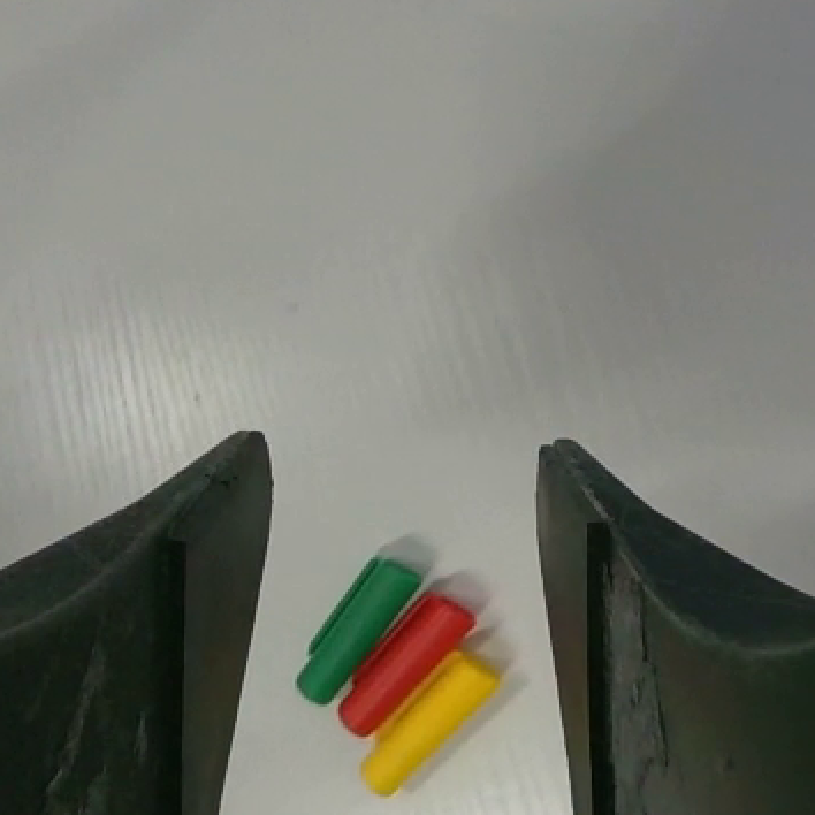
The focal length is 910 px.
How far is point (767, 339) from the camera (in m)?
0.216
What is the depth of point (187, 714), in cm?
10.1
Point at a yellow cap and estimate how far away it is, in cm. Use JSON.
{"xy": [463, 680], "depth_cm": 21.8}
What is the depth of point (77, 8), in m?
0.281
